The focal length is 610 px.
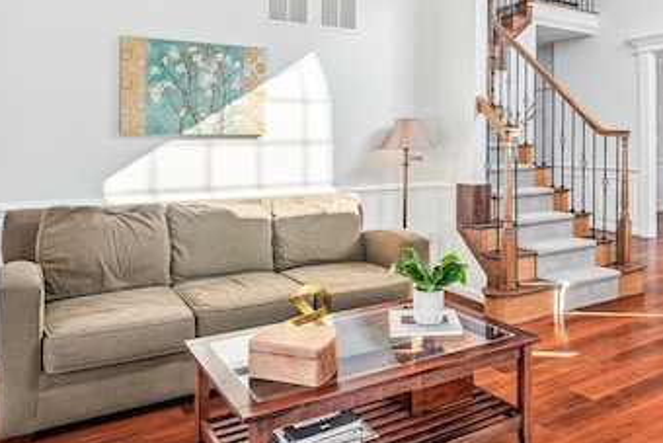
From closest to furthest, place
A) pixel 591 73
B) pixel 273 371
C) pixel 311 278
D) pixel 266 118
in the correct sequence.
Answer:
pixel 273 371, pixel 311 278, pixel 266 118, pixel 591 73

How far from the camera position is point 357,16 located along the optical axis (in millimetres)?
4390

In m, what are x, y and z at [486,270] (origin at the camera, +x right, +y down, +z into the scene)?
(1.14, 0.35, 4.35)

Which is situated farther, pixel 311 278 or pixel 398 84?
pixel 398 84

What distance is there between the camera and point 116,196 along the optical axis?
3.82m

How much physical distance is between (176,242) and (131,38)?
1255mm

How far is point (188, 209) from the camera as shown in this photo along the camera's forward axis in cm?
364

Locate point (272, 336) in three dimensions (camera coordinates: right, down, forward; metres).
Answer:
(-0.18, 0.37, 2.05)

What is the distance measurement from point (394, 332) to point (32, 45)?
2590 mm

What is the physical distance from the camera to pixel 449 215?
4706mm

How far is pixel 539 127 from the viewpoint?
7241 mm

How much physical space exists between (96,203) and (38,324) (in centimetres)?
124

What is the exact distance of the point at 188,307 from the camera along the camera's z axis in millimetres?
2977

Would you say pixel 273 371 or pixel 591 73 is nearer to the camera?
pixel 273 371

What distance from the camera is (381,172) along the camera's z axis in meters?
4.62

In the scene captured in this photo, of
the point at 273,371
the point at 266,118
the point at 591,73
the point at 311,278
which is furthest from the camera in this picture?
the point at 591,73

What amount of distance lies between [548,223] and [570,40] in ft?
13.9

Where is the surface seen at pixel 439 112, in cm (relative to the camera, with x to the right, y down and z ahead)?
(87, -87, 473)

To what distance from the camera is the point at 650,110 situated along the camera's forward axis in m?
6.90

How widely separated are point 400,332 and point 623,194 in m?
3.29

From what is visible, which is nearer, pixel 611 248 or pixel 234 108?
pixel 234 108

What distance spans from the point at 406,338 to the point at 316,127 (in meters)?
2.29

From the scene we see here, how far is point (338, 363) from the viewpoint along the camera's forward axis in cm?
216
